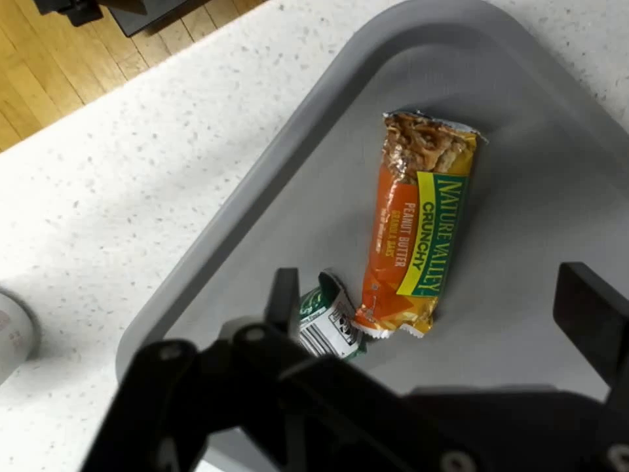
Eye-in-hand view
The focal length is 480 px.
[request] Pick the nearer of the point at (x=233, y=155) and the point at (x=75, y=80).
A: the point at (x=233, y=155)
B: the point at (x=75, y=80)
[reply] A
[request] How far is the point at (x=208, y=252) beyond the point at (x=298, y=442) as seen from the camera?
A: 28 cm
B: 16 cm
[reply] B
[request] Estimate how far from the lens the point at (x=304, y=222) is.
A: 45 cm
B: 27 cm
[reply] B
